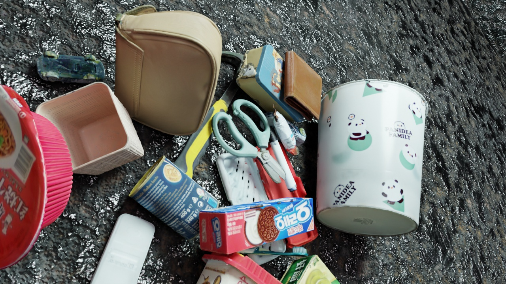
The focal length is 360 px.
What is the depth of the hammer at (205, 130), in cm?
67.0
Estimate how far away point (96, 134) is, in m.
0.430
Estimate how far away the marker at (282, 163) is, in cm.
67.2
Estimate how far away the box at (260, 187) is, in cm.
66.1
